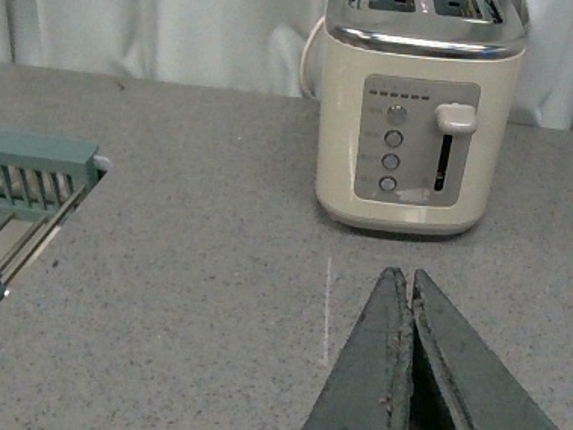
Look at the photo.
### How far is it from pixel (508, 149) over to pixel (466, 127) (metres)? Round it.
0.26

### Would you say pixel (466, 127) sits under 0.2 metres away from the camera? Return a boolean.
false

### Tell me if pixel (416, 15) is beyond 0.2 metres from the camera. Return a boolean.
true

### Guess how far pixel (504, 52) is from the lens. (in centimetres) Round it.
41

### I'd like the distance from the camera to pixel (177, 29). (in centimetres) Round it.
73

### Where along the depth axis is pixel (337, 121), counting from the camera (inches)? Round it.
18

